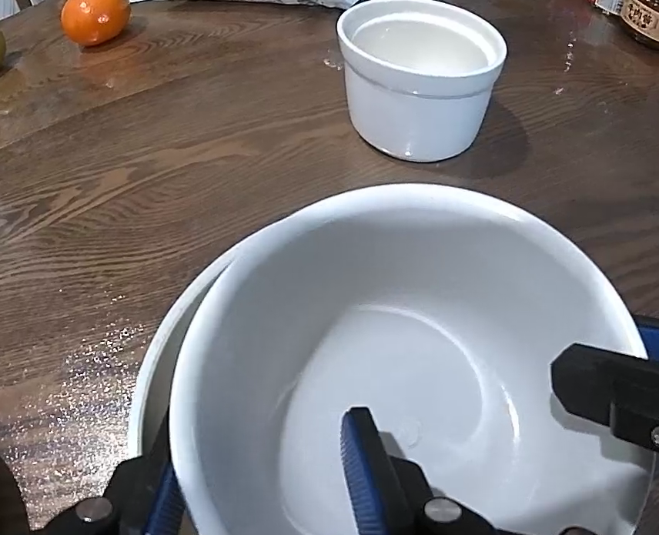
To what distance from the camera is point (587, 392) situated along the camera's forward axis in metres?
0.10

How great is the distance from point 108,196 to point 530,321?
0.21 m

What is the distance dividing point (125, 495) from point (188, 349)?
0.121 ft

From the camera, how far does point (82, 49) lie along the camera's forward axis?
1.120 feet

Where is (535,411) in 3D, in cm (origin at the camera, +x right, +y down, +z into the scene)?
(6.4, 4.2, 12.9)

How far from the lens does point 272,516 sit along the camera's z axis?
11.0cm

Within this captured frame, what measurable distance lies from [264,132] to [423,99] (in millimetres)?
98

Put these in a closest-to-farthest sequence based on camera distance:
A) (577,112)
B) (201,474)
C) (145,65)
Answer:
(201,474)
(577,112)
(145,65)

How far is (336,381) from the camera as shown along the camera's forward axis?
0.14 metres

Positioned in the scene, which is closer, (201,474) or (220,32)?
(201,474)

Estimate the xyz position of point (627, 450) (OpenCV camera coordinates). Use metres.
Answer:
(0.079, 0.045, 0.099)

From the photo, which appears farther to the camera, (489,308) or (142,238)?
(142,238)

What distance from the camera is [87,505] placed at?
2.78 inches

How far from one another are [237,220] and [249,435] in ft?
0.41

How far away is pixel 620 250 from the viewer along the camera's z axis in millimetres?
213

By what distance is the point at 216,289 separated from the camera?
0.11 metres

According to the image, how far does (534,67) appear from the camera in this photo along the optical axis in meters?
0.31
